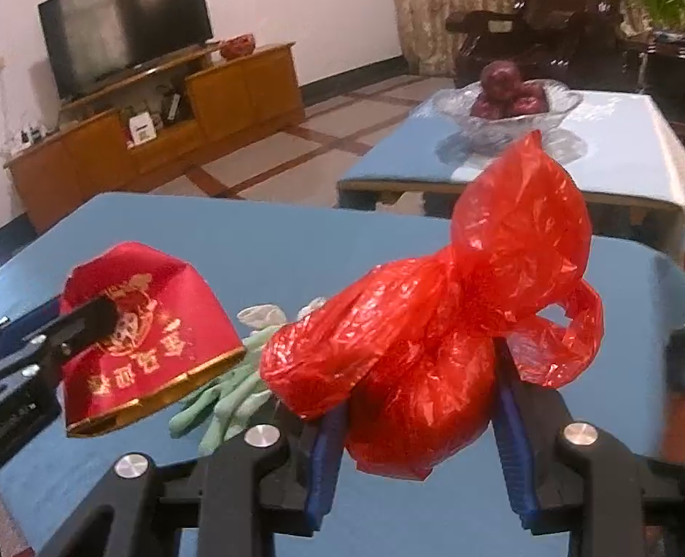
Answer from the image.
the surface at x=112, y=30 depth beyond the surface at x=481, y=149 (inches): 61.1
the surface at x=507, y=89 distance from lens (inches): 26.0
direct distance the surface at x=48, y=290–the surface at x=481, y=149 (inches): 32.6
